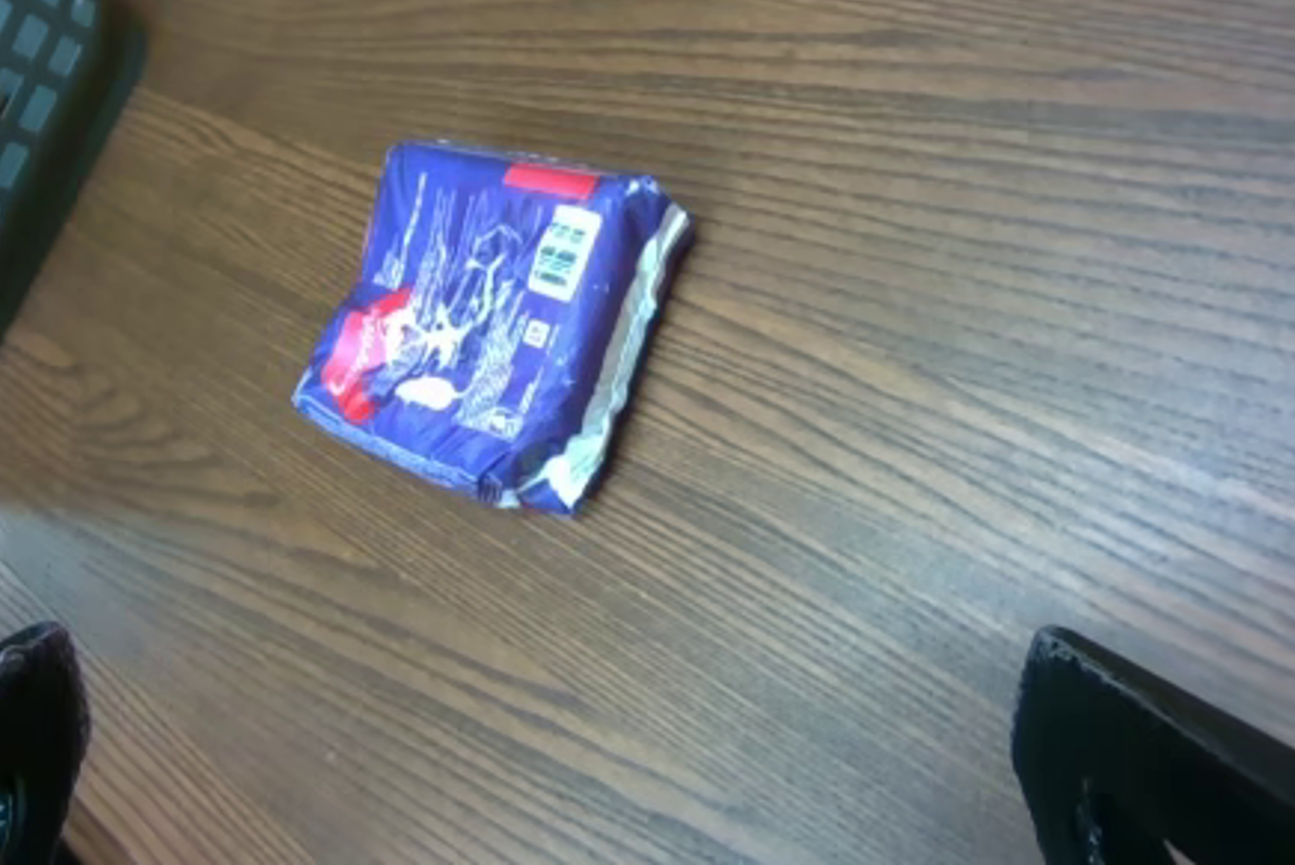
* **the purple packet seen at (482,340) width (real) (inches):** 4.7
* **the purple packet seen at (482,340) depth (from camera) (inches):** 14.0
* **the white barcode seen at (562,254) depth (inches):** 13.7
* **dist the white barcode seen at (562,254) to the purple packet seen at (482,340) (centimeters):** 4.3
